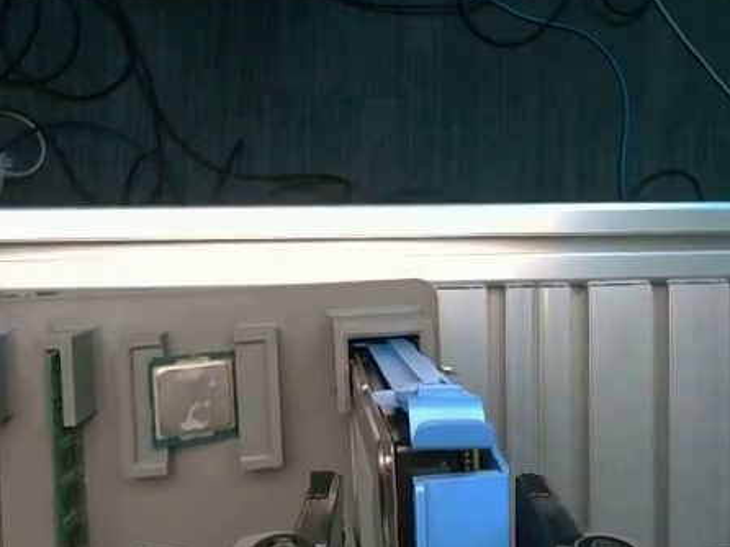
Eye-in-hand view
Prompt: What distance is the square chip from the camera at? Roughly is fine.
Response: 0.27 m

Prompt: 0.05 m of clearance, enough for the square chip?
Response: yes

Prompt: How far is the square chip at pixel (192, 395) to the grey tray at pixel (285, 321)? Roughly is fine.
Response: 0.05 m

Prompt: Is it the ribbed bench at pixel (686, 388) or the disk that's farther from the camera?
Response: the ribbed bench

